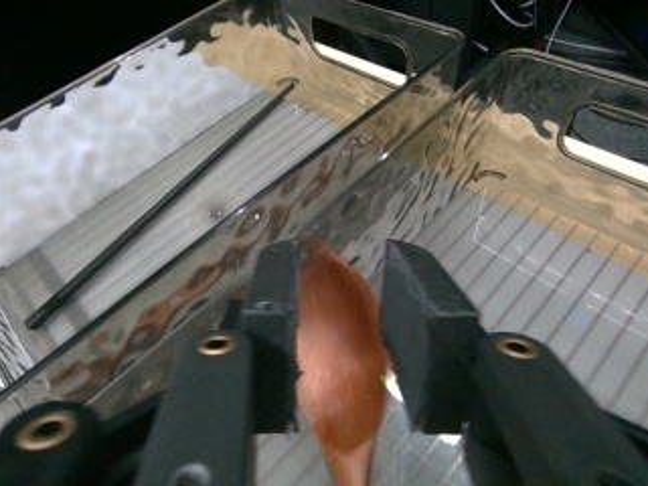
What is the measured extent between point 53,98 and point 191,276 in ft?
0.51

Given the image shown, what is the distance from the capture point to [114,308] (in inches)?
5.64

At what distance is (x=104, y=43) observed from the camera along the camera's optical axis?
1.403ft

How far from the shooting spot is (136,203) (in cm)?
27.9

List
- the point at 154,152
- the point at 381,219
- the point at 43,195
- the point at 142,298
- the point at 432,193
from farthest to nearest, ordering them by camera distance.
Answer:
the point at 154,152
the point at 43,195
the point at 432,193
the point at 381,219
the point at 142,298

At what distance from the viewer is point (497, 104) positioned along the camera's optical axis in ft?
0.74

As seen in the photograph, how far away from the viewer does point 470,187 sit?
25.9 centimetres

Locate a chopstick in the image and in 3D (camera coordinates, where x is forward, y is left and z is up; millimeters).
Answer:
(156,207), at (271, 105, 22)

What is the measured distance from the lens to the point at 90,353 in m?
0.14

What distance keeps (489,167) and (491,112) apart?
1.40 inches

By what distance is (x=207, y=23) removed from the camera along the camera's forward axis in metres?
0.28

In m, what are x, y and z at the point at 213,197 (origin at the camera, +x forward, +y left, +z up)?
(0.275, 0.070, 0.029)

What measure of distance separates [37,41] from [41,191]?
0.23 metres

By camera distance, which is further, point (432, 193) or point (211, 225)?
point (211, 225)

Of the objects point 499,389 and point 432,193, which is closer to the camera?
point 499,389

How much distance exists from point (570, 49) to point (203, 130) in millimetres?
1422

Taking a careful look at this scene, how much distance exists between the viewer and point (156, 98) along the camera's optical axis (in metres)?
0.28

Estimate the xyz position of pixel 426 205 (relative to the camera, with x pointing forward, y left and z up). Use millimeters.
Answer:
(233, -53, 19)

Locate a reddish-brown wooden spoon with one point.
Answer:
(335, 355)
